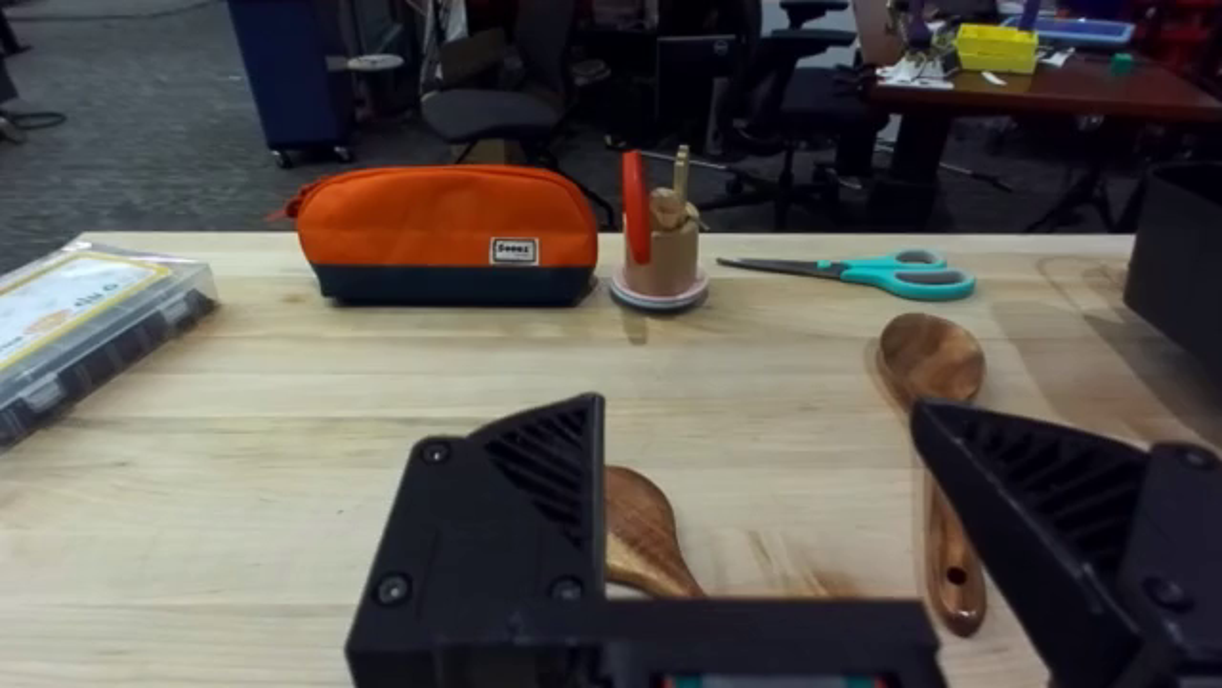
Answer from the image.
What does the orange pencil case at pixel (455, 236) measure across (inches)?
about 4.2 in

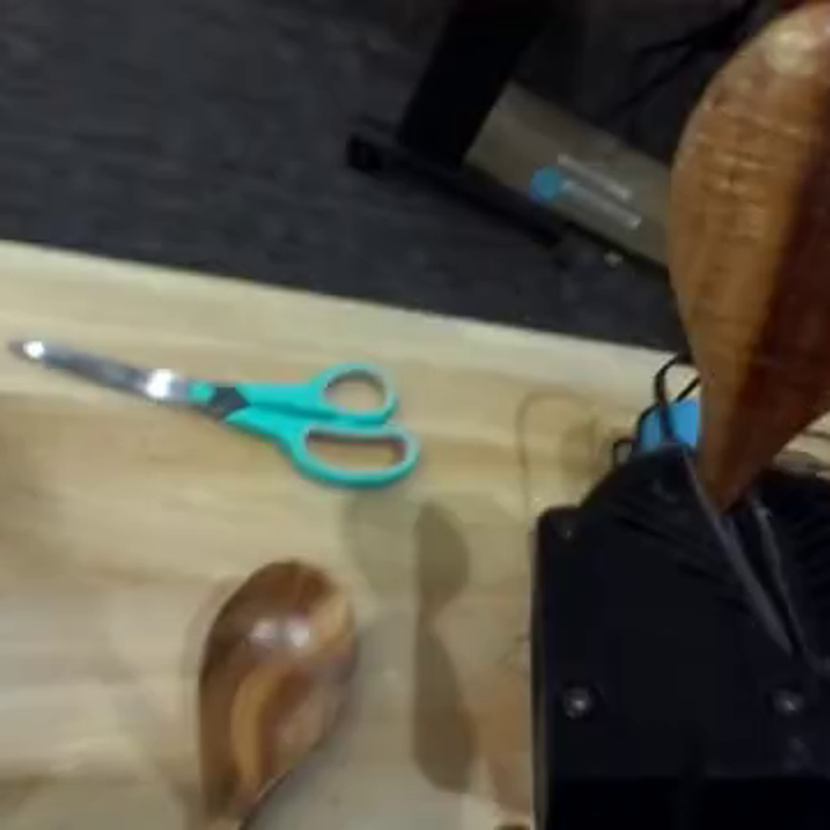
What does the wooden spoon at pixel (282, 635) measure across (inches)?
about 2.5 in

